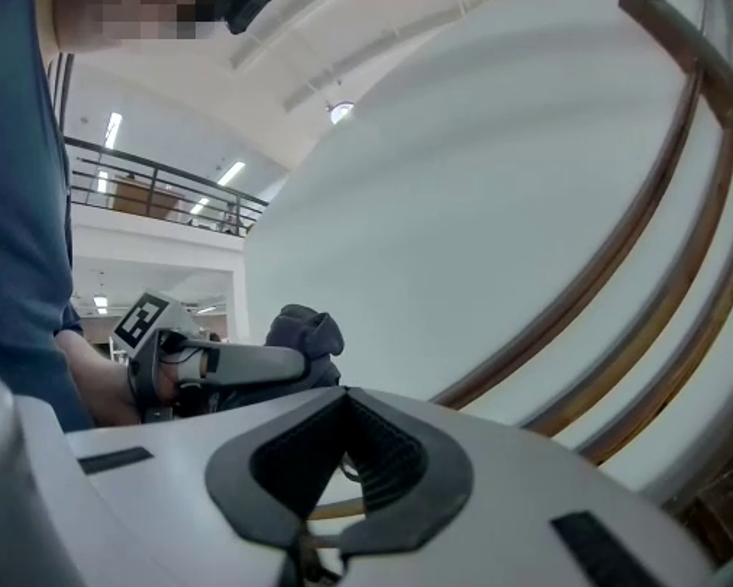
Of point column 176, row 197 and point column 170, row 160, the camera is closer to point column 176, row 197.
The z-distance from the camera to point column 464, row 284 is 0.563 metres.
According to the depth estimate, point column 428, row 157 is 0.604 metres from the camera.
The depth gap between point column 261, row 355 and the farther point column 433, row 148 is 0.433 metres.
